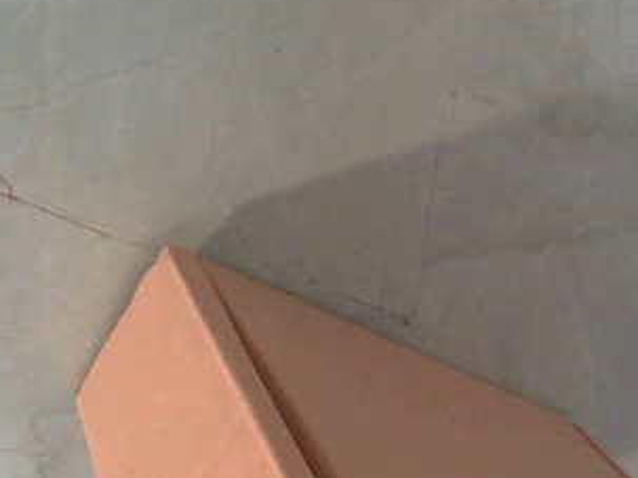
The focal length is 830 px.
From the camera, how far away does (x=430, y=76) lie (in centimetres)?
18.2

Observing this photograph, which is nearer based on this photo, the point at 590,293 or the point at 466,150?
the point at 466,150

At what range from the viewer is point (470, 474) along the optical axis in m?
0.159

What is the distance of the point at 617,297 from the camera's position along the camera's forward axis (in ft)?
0.796

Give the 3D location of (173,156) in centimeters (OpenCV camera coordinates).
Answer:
(-2.7, -1.5, 16.5)

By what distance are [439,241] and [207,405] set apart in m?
0.084

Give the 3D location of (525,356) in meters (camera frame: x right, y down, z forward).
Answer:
(0.060, 0.034, 0.236)

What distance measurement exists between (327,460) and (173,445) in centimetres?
3.0

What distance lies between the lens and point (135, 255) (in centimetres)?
17.1

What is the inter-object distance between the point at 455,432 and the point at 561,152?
0.078m

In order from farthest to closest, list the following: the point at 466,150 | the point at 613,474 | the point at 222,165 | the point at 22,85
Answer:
the point at 613,474 → the point at 466,150 → the point at 222,165 → the point at 22,85

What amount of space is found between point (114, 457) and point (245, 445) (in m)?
0.041

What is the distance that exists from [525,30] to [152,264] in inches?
3.77

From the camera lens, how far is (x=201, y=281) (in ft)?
0.537

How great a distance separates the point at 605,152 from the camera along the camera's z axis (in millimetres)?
214

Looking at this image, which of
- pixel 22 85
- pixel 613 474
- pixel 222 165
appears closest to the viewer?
pixel 22 85

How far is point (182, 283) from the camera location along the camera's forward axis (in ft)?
0.520

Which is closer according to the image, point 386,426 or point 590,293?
point 386,426

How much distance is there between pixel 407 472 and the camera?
141 mm

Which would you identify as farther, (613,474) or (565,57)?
(613,474)

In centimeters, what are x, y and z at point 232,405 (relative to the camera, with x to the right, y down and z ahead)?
(-1.4, 2.7, 13.4)

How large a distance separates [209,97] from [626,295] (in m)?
0.146

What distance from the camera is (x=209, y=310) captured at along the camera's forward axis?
0.503ft
